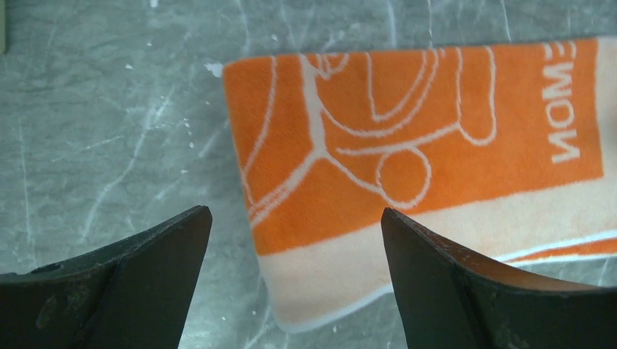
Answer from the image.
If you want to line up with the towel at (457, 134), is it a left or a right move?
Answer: right
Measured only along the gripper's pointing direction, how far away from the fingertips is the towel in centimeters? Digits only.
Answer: 9.9
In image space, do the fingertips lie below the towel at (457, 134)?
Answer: yes
